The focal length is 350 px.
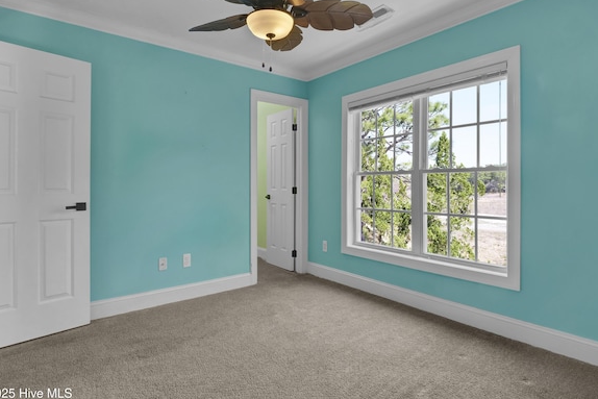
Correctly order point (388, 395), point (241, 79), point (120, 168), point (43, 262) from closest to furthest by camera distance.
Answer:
point (388, 395) < point (43, 262) < point (120, 168) < point (241, 79)

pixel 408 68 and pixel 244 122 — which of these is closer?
pixel 408 68

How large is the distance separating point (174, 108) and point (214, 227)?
4.19 feet

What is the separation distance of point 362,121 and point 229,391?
295cm

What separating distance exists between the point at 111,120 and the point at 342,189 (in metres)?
2.38

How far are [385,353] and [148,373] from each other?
152 centimetres

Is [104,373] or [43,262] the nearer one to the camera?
[104,373]

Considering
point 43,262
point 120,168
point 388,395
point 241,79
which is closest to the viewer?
point 388,395

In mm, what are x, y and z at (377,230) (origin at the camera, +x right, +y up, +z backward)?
(853, -336, -3721)

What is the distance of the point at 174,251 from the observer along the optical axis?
3491mm

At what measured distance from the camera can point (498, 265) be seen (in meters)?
2.73

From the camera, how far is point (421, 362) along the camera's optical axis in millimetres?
2245

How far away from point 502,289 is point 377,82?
2.24 m

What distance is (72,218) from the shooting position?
277cm

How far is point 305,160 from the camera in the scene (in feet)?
14.7

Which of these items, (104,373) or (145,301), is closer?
(104,373)

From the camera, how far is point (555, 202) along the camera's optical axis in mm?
2308

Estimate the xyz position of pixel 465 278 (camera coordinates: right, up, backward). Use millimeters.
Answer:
(1369, -650, -2817)

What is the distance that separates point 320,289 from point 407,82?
7.60 ft

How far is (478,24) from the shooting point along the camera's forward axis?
8.81 ft

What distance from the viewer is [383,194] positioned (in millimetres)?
3653

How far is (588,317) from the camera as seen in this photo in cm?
219

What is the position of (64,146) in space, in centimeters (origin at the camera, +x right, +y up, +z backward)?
(-182, 41, -274)
